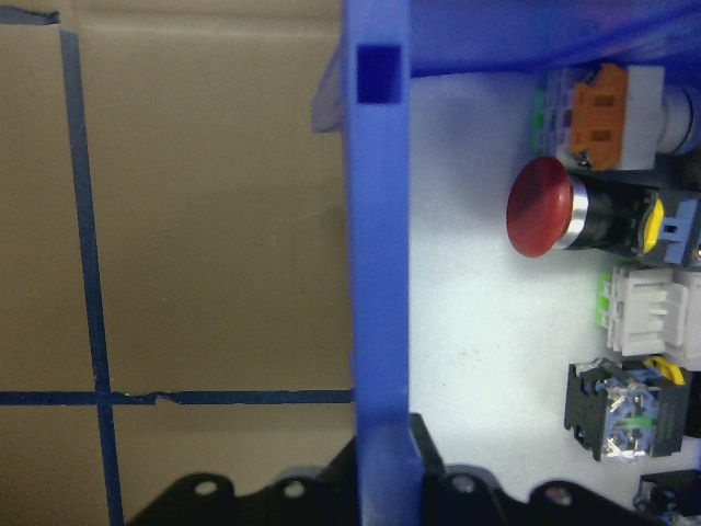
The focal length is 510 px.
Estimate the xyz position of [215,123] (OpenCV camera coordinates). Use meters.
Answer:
(-0.085, -0.084, 0.308)

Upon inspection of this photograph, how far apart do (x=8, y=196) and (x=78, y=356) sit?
0.110 m

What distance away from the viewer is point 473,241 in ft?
0.711

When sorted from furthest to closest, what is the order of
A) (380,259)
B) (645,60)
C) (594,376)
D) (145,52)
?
(145,52)
(594,376)
(645,60)
(380,259)

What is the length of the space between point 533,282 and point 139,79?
249mm

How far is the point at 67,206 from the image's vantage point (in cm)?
31.3

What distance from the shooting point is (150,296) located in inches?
12.92

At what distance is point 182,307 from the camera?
33.1cm

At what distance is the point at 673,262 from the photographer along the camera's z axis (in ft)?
0.620

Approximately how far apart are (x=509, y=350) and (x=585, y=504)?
129 millimetres

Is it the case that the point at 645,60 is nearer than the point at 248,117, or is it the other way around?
the point at 645,60

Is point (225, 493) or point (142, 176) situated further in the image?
point (142, 176)

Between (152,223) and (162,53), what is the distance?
0.102 meters

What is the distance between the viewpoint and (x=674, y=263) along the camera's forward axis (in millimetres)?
190

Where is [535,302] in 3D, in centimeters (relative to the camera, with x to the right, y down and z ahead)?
(8.0, 1.8, 22.4)

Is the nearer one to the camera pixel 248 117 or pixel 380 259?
pixel 380 259

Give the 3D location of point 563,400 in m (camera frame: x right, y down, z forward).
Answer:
(0.096, 0.064, 0.234)

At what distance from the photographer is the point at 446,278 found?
21.9 centimetres

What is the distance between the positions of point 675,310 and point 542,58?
0.112 m

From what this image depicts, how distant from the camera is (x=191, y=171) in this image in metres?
0.313

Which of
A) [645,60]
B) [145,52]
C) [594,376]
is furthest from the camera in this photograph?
[145,52]

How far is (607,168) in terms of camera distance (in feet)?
0.605

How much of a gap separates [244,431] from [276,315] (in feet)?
0.288
